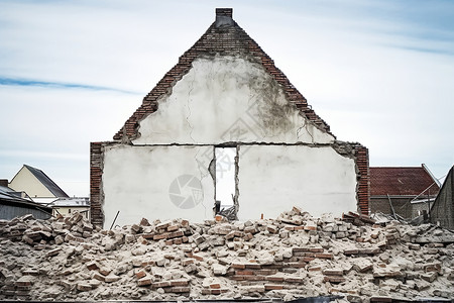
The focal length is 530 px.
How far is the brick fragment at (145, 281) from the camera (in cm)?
809.4
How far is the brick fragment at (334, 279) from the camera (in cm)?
843.8
